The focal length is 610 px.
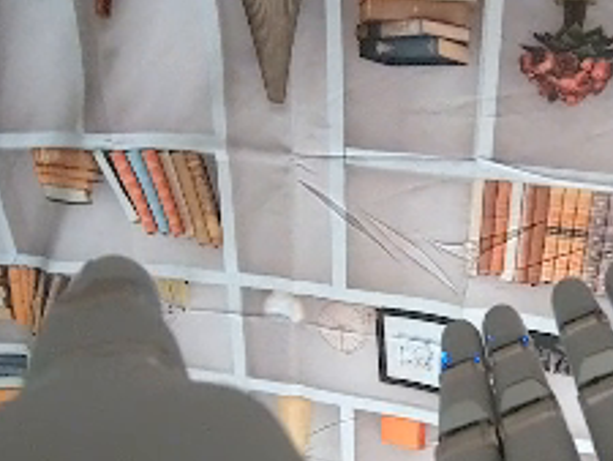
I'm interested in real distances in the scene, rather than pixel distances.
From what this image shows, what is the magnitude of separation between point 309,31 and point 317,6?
0.024 metres

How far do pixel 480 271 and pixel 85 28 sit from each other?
52.7 cm

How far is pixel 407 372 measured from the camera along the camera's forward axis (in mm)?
748

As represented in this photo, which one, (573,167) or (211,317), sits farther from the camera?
(211,317)

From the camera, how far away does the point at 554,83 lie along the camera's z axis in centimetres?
59.8

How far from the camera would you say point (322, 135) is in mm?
732

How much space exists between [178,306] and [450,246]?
0.397m

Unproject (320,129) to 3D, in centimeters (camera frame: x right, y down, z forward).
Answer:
(2.2, -10.1, 73.2)

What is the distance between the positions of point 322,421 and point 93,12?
519 millimetres

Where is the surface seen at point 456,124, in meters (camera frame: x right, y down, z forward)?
(0.161, -0.104, 0.654)

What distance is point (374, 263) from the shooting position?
736 millimetres

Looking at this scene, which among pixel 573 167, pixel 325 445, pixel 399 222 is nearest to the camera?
pixel 573 167

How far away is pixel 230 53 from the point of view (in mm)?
766

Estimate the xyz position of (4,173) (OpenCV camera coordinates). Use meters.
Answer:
(-0.383, -0.058, 0.972)

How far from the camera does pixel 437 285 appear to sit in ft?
2.306

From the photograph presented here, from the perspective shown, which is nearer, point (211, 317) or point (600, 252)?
point (600, 252)

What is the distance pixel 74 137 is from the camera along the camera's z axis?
88.2cm

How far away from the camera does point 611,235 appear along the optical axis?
1.943 ft

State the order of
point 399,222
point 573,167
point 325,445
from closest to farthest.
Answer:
point 573,167 → point 399,222 → point 325,445

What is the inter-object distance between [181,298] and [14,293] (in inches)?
11.25

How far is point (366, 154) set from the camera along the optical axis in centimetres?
71.1

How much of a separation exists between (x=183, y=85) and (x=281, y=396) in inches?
14.71

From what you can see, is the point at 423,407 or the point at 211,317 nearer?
the point at 423,407
